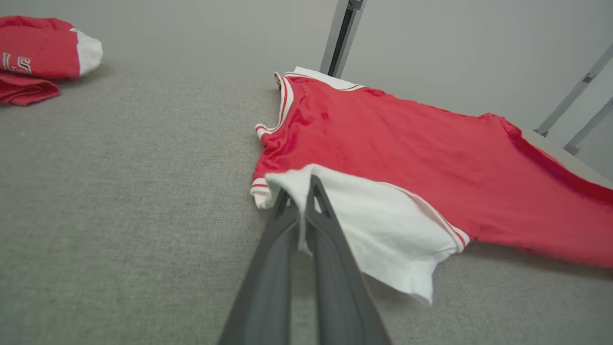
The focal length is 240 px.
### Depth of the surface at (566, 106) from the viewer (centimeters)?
approximately 94.5 cm

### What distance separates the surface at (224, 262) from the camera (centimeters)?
approximately 14.3 cm

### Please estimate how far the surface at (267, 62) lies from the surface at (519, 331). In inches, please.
approximately 29.7 in

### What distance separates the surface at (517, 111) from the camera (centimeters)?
approximately 93.6 cm

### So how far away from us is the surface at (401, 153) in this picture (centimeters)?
approximately 27.3 cm

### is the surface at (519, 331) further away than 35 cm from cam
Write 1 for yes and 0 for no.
0

